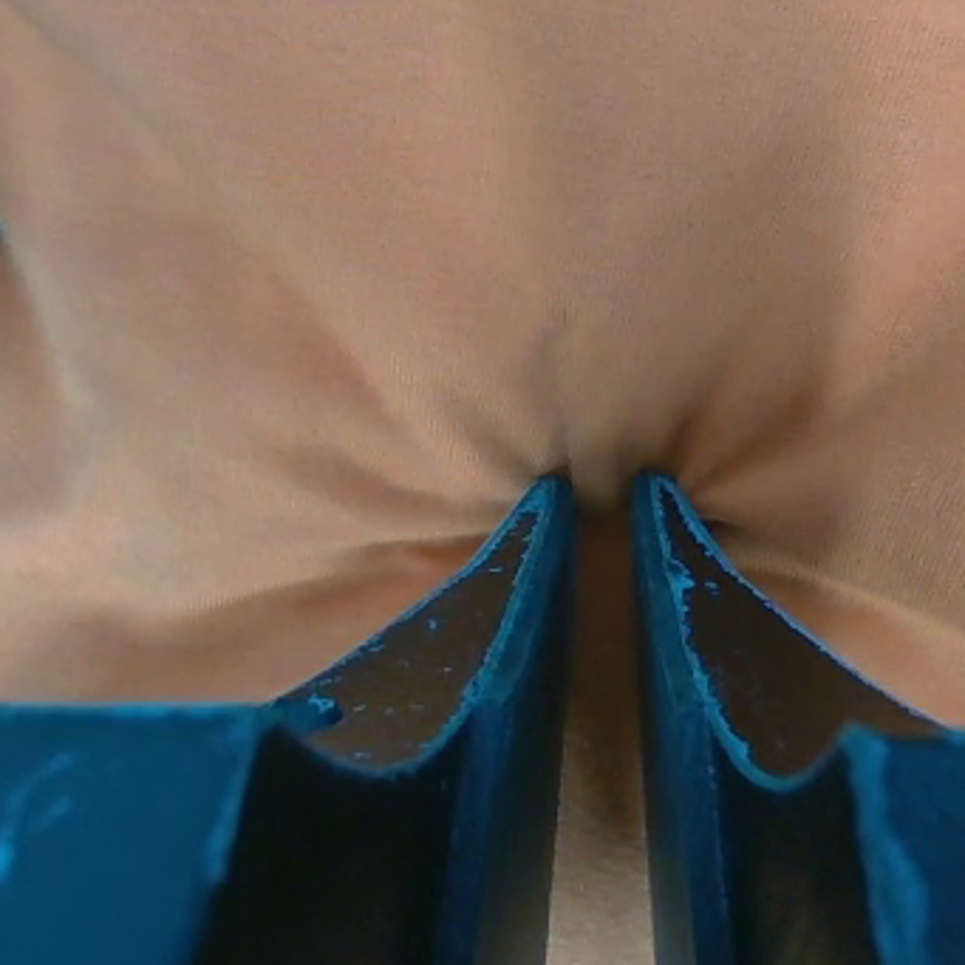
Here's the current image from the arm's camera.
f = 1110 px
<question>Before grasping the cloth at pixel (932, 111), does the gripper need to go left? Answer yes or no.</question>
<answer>no</answer>
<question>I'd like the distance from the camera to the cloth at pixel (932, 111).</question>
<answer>Its depth is about 11.7 centimeters.</answer>
